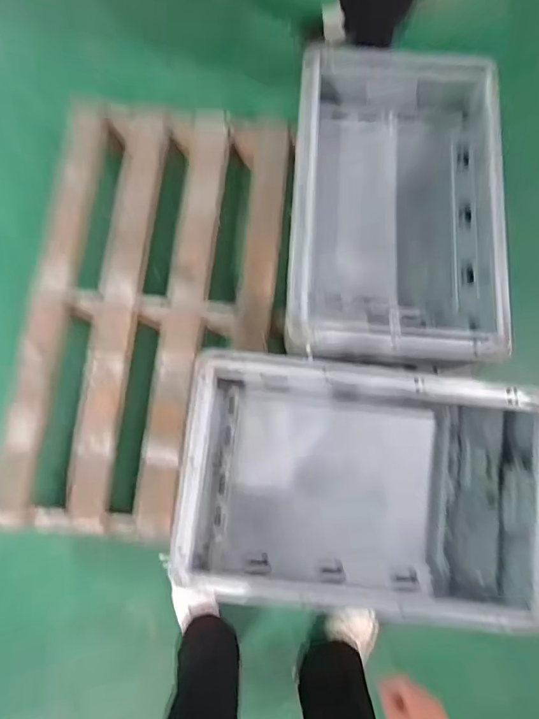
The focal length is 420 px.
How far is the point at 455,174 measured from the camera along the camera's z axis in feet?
3.17

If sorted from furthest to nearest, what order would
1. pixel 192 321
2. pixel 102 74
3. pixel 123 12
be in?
pixel 123 12
pixel 102 74
pixel 192 321

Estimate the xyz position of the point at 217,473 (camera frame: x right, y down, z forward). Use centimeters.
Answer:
(-10.5, 23.1, 84.5)

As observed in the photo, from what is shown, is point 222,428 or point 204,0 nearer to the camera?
point 222,428

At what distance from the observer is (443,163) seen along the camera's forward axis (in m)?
0.97

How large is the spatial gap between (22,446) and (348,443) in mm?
674

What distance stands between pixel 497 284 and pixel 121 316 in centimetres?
76.4

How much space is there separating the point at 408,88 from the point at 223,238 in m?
0.55

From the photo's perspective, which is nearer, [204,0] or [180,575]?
[180,575]

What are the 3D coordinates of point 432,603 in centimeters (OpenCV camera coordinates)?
(31.9, 47.7, 81.8)

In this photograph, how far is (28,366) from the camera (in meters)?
0.90

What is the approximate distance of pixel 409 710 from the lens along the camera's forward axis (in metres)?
0.46

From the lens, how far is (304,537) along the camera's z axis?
848mm

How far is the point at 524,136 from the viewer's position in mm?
1665

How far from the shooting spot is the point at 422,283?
988mm

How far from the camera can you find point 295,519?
854mm

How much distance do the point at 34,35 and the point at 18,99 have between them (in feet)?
1.37

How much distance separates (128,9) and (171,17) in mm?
142

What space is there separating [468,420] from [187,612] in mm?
707

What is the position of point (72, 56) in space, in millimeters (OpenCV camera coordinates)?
(-591, -908, 1256)

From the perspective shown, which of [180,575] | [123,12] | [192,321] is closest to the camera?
[180,575]

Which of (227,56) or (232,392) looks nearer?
(232,392)

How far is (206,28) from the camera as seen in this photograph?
133.3 cm
